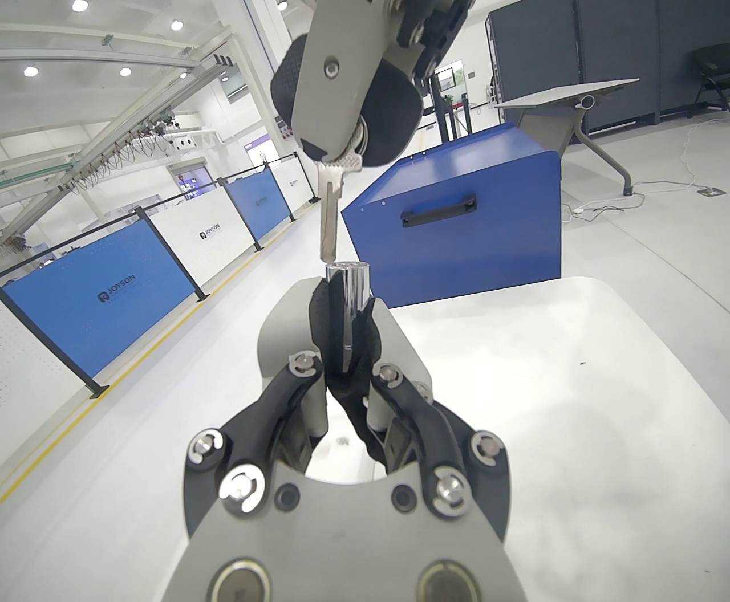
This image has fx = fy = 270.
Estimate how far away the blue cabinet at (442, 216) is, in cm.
50.6
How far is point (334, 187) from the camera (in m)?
0.117
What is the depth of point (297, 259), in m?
3.312
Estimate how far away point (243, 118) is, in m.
5.634
